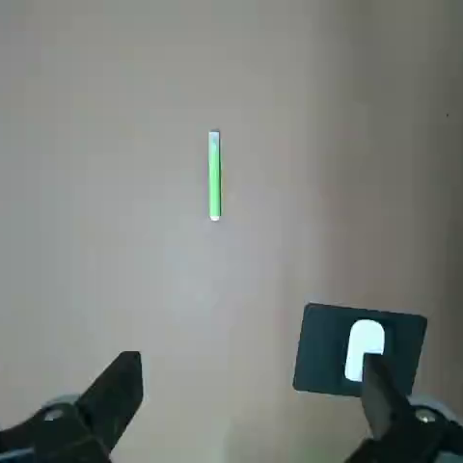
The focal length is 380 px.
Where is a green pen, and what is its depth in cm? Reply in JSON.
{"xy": [213, 135], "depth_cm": 55.7}
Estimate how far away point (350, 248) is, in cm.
59.4
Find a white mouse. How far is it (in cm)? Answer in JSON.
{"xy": [366, 340], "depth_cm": 60.7}
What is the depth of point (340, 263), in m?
0.599
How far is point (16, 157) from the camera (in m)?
0.563
